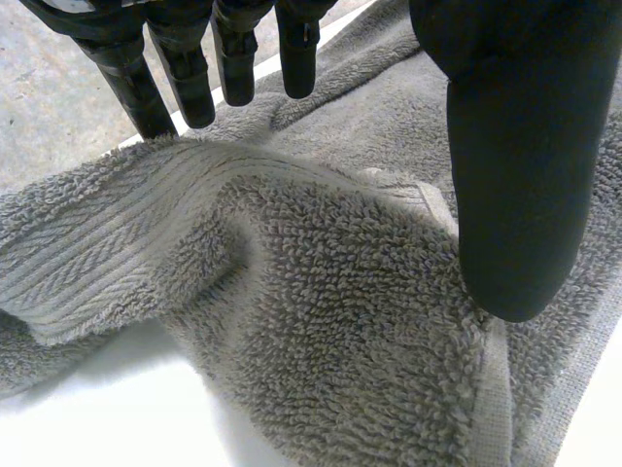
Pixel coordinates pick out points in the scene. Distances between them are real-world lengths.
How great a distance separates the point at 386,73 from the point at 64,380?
12.15 inches

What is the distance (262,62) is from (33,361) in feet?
2.284

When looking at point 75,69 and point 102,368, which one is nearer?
point 102,368

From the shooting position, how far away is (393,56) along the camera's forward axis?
0.324 meters

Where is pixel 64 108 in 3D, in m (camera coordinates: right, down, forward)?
(-0.382, -0.198, 0.585)

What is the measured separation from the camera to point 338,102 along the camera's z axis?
0.316m

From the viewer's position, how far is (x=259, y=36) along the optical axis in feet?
2.373

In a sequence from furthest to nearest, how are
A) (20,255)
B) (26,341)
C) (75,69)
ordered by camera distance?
(75,69) → (26,341) → (20,255)

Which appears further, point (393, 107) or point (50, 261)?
point (393, 107)

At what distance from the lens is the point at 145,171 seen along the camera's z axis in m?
0.129

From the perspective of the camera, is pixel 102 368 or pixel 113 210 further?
pixel 102 368

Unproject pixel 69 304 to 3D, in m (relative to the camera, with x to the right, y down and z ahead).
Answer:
(-0.085, 0.024, 0.133)

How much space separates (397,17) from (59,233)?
325mm

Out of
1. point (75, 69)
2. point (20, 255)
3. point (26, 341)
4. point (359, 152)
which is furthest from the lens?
point (75, 69)

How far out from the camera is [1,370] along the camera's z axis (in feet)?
0.506

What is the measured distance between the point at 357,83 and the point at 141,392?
0.280 meters

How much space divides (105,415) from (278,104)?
0.836 ft

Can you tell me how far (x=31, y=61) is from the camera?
547 millimetres

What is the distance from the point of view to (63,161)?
1.980 ft

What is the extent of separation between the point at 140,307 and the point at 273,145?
0.640 feet

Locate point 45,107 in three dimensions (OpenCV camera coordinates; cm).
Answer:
(-40.3, -19.5, 57.1)

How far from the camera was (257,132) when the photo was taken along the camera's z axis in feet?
0.976

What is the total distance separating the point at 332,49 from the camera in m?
0.361
